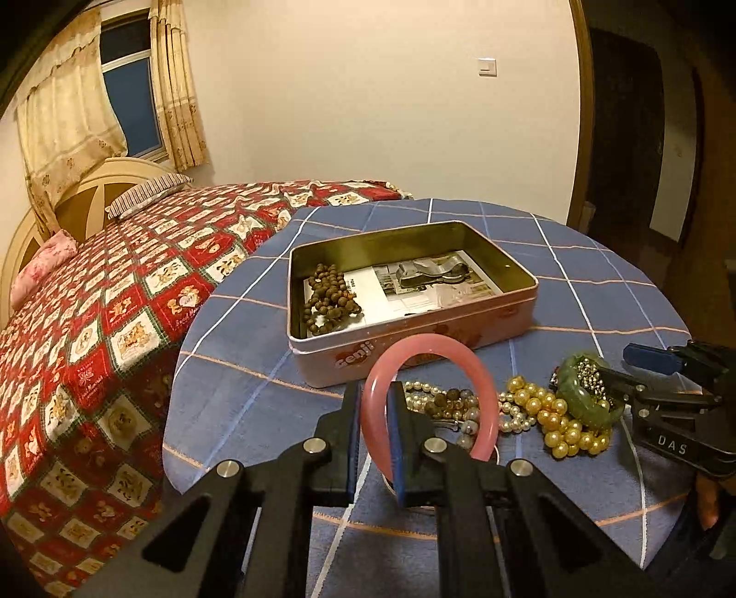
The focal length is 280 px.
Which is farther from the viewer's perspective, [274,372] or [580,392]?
[274,372]

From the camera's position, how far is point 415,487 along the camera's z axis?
62mm

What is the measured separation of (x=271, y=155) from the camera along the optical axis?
1.966m

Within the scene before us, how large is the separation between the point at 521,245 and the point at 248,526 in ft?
1.373

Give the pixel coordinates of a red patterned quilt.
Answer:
(114, 299)

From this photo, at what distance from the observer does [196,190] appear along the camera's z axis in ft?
3.952

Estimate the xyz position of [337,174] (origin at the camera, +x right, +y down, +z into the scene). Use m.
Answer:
(-0.229, -0.978, 1.757)

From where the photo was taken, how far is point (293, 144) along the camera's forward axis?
5.853 feet

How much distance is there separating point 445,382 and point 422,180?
1.518 metres

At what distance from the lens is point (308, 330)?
248 mm

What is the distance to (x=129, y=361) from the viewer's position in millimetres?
263

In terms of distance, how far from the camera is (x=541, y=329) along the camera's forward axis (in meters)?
0.229

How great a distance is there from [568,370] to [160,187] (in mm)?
2123

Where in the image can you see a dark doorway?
(644, 138)

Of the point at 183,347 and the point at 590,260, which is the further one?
the point at 590,260

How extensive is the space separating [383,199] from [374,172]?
3.842 feet

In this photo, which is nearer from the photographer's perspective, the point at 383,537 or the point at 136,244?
the point at 383,537

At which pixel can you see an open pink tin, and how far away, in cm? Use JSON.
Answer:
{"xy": [330, 363], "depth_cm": 19.2}

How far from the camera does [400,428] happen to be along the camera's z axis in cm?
8.4

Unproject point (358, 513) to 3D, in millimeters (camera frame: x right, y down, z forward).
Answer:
(-7, 105, 125)
